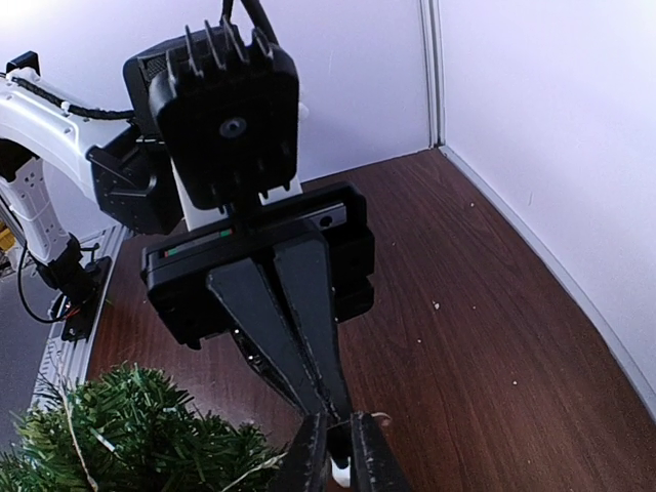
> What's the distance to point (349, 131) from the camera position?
Approximately 70.3 cm.
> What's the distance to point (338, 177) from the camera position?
Approximately 67.7 cm.
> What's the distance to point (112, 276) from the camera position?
Approximately 57.9 cm.
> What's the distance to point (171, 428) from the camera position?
Approximately 13.6 cm.
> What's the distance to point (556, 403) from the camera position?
Approximately 29.3 cm.
